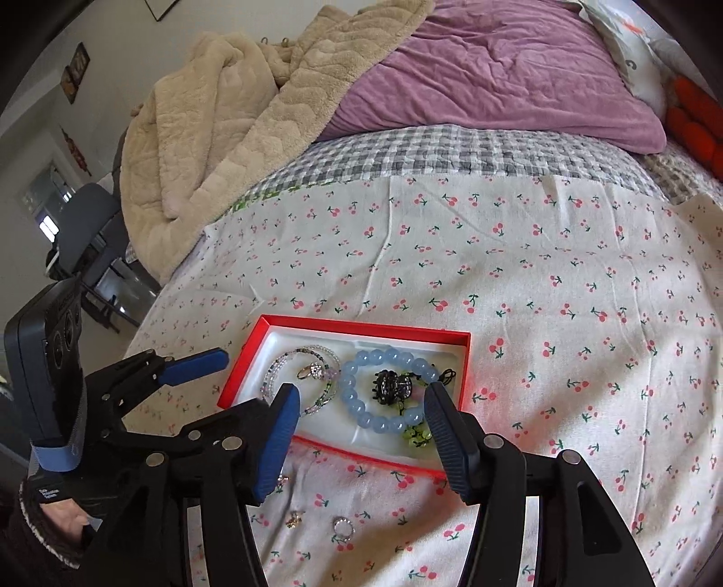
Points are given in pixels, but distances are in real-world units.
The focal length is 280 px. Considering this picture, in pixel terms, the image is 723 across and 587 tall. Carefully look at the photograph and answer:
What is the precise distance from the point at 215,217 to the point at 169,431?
0.433 meters

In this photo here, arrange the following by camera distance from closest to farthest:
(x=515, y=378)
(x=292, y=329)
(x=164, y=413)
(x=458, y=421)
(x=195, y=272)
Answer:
(x=458, y=421), (x=515, y=378), (x=292, y=329), (x=164, y=413), (x=195, y=272)

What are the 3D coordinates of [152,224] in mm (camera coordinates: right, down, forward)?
(-642, -285, 634)

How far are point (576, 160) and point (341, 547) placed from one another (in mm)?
523

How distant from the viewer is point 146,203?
2.061 feet

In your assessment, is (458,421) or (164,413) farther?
(164,413)

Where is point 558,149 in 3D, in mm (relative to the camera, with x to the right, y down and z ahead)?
(299, -258, 287)

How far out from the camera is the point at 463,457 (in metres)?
0.067

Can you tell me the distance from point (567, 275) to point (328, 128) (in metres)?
0.554

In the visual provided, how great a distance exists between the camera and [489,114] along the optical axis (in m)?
0.376

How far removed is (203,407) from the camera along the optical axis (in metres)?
0.256

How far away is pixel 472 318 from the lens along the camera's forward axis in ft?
0.737

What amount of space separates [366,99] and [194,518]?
28.30 inches

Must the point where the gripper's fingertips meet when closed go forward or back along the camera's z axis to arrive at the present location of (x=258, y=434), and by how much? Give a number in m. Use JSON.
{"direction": "back", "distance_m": 0.050}

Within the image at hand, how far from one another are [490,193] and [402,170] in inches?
4.94

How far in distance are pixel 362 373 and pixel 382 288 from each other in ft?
0.351

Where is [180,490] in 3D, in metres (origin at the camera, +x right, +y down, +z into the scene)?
(-0.054, 0.051, 0.057)

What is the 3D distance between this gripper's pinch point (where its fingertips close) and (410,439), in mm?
51

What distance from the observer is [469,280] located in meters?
0.243

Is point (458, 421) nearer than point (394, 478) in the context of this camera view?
Yes

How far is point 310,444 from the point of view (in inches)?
6.56

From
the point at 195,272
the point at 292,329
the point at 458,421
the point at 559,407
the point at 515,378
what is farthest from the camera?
the point at 195,272

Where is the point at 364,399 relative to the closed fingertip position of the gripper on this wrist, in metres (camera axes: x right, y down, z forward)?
(0.000, 0.021, 0.060)

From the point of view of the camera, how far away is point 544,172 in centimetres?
26.0

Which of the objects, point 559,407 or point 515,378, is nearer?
point 559,407

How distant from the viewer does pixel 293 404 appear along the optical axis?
108 mm

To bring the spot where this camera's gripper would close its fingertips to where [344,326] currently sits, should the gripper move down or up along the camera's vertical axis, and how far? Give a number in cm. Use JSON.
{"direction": "up", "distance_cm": 3.0}
